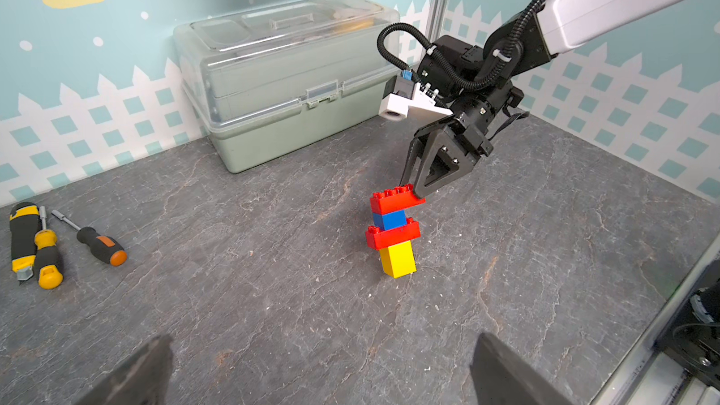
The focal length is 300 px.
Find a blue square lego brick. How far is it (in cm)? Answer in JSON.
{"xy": [389, 221], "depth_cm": 38.0}
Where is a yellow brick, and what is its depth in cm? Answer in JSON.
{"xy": [398, 260], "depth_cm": 38.9}
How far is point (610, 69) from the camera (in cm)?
56.7
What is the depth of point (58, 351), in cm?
37.6
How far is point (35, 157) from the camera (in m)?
0.564
